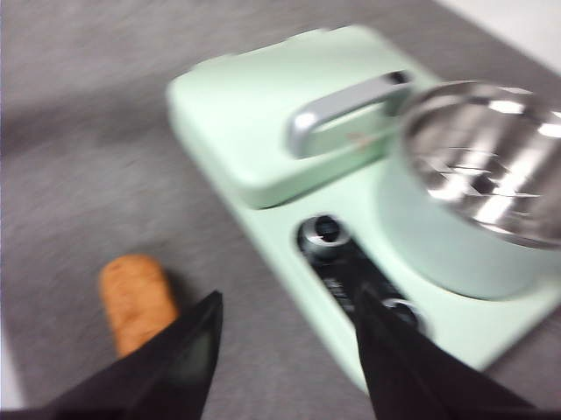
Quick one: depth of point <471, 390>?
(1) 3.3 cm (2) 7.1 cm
2
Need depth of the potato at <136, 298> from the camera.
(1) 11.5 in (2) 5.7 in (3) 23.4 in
1
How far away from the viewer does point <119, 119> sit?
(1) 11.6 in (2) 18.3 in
2
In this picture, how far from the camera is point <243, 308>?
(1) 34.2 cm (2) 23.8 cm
1
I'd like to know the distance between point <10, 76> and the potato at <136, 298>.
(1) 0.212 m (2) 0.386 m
2
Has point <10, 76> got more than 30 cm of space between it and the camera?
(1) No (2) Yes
2
